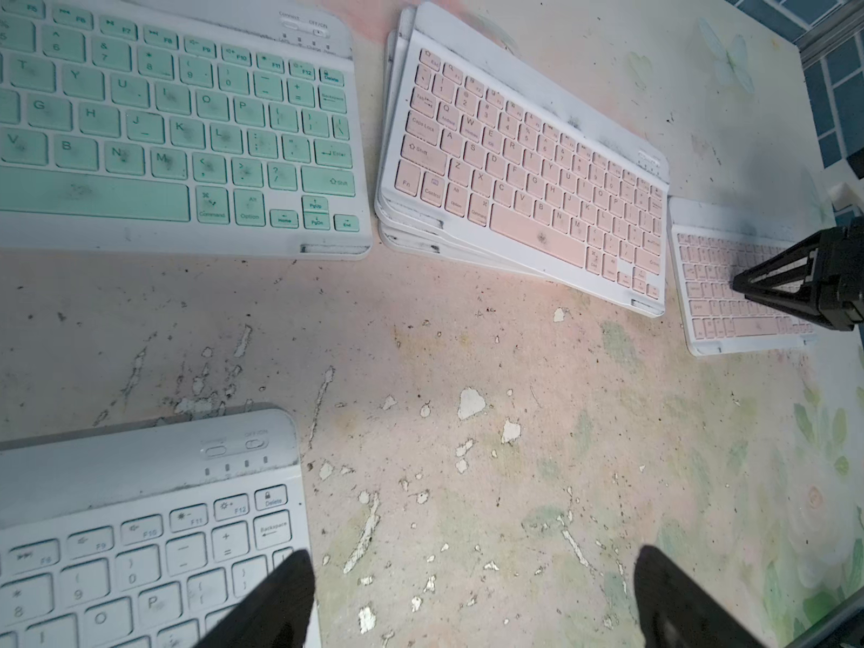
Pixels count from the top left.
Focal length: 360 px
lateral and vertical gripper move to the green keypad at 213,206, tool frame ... Left: 13.6 centimetres, up: 6.0 centimetres.
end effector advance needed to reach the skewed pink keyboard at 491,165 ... 20.6 centimetres.
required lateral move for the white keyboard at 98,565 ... Left.
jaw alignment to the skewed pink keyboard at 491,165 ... Right: 0.9 centimetres, up: 7.4 centimetres.
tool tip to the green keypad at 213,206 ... 20.0 centimetres.
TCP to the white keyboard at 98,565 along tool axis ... 3.4 centimetres.
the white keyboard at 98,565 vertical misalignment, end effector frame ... Down: 6.2 centimetres.
